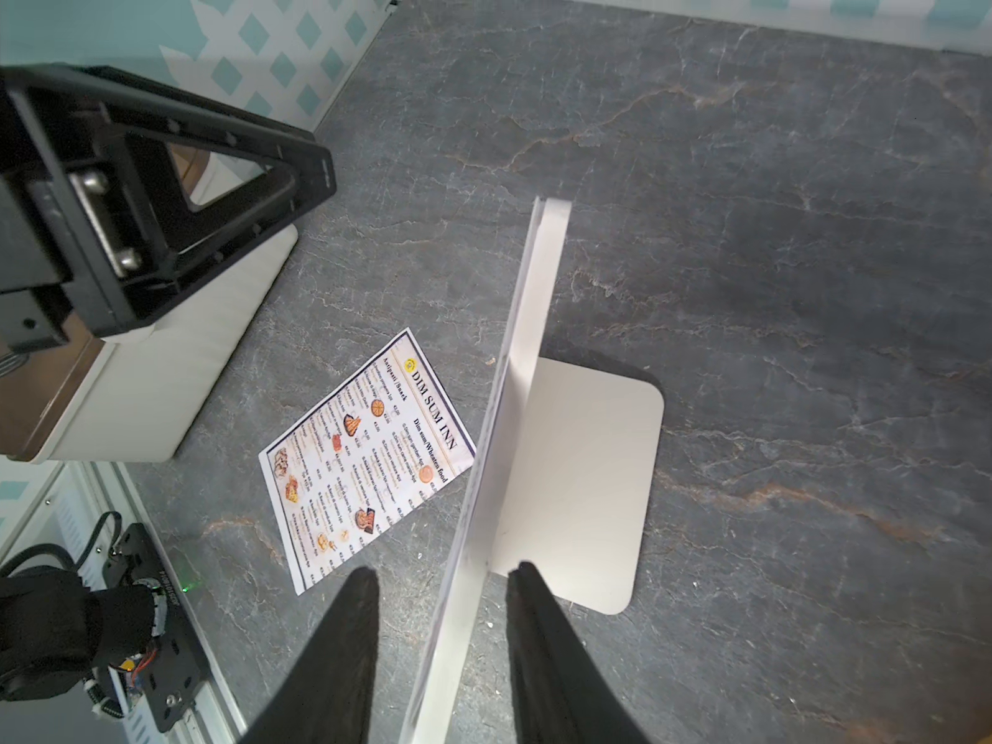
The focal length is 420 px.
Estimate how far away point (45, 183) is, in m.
0.107
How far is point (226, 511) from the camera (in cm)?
44.6
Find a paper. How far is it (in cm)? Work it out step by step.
Position in the image: (379, 444)
Edge pixels: (277, 520), (444, 392)
Size in pixels = sqrt((444 - 277)**2 + (520 - 392)**2) = 210 px
Physical size ~ 20.8 cm
Distance from the camera = focal length * physical size / size in pixels = 420 * 20.8 / 210 = 41.6 cm
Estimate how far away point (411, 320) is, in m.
0.410
